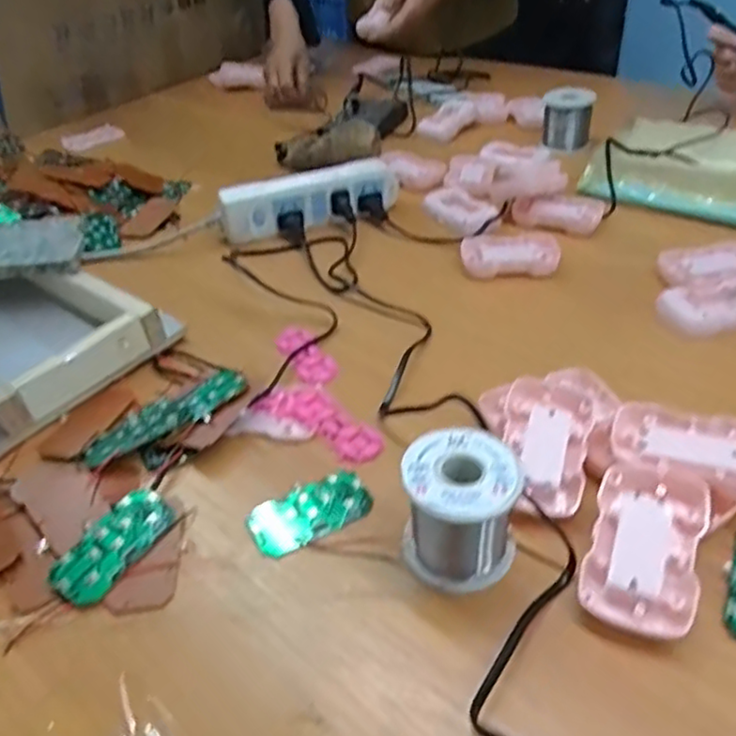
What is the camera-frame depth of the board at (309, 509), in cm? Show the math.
Opposite edges: (252, 539), (365, 487)
Real size across the line of sight ≈ 7.6 cm
Size in pixels = √((365 − 252)² + (539 − 487)²) = 124 px
Focal length ≈ 660 px
Distance from the camera = focal length × real size ÷ size in pixels = 660 × 7.6 ÷ 124 = 40.5 cm
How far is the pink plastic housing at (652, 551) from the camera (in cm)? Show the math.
Opposite edges: (664, 466), (632, 633)
Real size across the line of sight ≈ 9.1 cm
Size in pixels = √((664 − 632)² + (633 − 466)²) = 170 px
Distance from the camera = focal length × real size ÷ size in pixels = 660 × 9.1 ÷ 170 = 35.3 cm
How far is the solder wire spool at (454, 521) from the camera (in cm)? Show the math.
Opposite edges: (461, 427), (461, 594)
Real size across the line of sight ≈ 9.1 cm
Size in pixels = 594 − 427 = 167 px
Distance from the camera = focal length × real size ÷ size in pixels = 660 × 9.1 ÷ 167 = 36.0 cm
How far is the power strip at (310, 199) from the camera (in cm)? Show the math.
Opposite edges: (220, 219), (396, 179)
Real size across the line of sight ≈ 19.1 cm
Size in pixels = √((396 − 220)² + (219 − 179)²) = 180 px
Distance from the camera = focal length × real size ÷ size in pixels = 660 × 19.1 ÷ 180 = 70.0 cm
